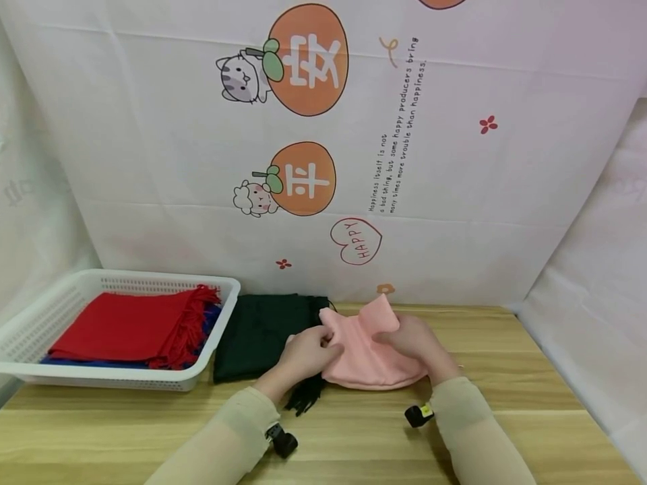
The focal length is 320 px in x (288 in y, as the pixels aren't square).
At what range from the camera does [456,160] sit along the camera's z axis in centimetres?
57.4

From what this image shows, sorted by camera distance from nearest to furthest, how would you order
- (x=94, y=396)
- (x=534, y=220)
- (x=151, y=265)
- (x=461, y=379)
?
(x=461, y=379) < (x=94, y=396) < (x=534, y=220) < (x=151, y=265)

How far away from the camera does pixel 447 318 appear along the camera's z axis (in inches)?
30.19

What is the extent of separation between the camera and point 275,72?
49.2 cm

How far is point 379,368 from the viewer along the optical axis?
603 millimetres

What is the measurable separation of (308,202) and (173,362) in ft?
1.282

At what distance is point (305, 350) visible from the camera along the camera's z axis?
0.539 meters

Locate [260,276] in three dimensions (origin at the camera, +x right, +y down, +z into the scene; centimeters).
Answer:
(-14.6, 8.8, 76.1)

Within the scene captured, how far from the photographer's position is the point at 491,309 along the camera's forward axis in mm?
812

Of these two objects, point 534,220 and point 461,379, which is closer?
point 461,379

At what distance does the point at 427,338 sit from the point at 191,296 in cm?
45.1

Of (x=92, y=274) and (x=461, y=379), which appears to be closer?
(x=461, y=379)

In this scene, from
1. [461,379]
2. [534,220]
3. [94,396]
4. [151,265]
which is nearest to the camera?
[461,379]

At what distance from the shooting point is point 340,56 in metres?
0.486

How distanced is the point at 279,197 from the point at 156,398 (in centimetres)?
43.9

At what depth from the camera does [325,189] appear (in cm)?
61.4

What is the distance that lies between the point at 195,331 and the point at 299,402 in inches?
9.08

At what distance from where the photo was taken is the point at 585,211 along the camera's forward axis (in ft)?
2.094

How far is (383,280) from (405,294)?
0.082 m

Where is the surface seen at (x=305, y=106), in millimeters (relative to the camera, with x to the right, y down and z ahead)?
(-30, -246, 524)

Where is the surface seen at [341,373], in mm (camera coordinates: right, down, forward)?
(34, 265, 583)

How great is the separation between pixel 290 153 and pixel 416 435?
57.3 cm

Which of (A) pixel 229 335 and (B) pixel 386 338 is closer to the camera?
(B) pixel 386 338
